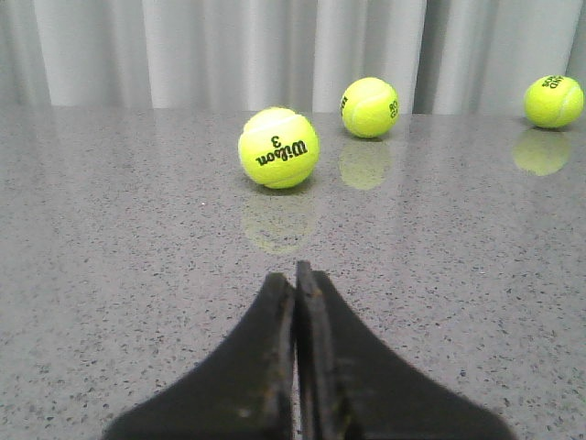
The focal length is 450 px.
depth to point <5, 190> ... 14.7 in
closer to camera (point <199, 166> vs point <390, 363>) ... point <390, 363>
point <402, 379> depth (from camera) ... 2.8 in
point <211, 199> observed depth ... 14.4 in
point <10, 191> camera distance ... 14.7 in
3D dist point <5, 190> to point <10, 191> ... 0.2 in
